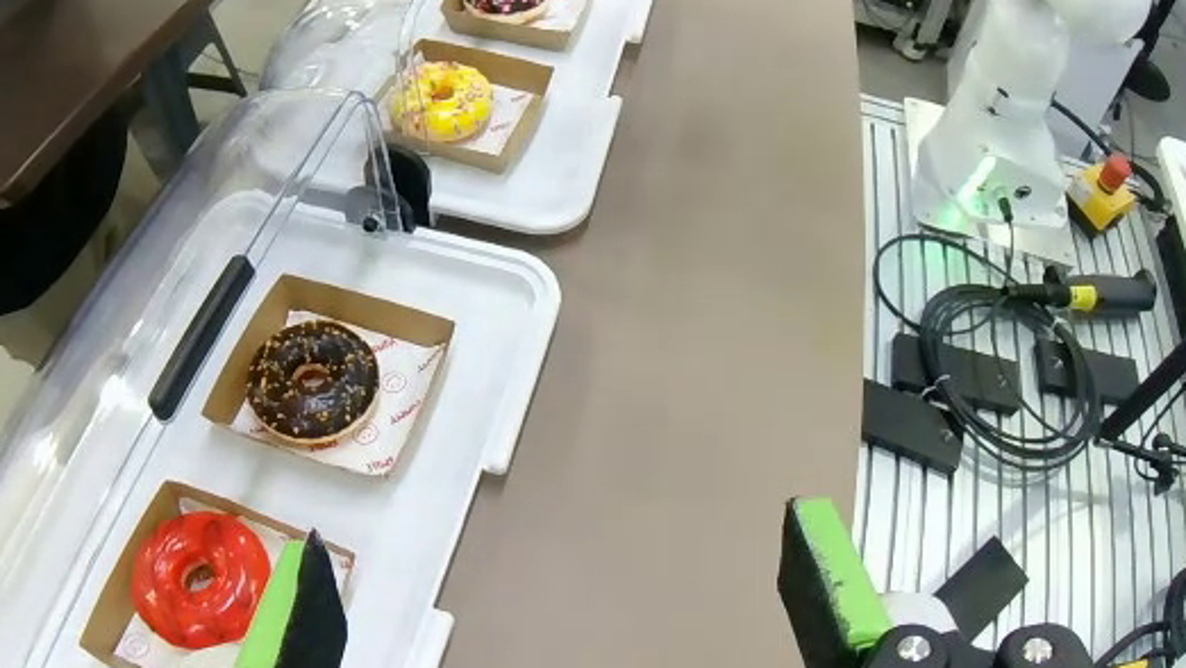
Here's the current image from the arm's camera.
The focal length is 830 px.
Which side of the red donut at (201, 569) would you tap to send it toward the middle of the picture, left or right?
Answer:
Left.
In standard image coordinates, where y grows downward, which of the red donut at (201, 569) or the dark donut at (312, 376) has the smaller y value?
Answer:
The dark donut.
